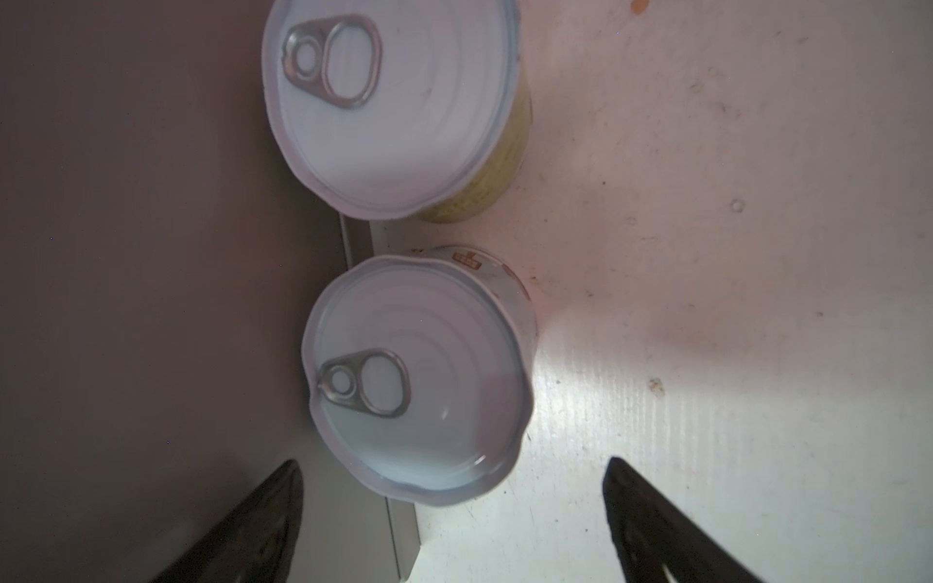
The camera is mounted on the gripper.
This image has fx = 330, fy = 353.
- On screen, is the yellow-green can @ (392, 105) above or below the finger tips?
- Above
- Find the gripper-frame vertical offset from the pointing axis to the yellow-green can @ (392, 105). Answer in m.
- 0.090 metres up
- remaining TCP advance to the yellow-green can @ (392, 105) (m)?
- 0.039 metres
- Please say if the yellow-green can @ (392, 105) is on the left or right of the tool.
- Left
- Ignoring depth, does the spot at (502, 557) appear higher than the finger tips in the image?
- No
